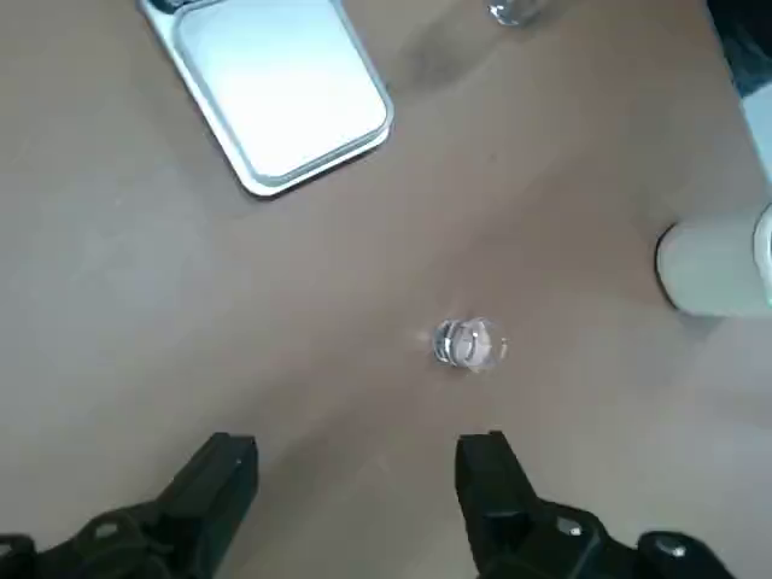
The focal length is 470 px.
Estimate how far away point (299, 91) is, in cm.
38.9
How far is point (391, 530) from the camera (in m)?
0.446
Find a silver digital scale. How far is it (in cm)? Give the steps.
Position in the image: (280, 75)
Edge pixels: (198, 104), (350, 25)
Apparent span = √((350 - 198)² + (104 - 25)²) = 171 px
Actual span ≈ 14.9 cm
Distance = focal length · actual span / apparent span = 470 · 14.9 / 171 = 41.0 cm
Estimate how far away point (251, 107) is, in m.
0.374
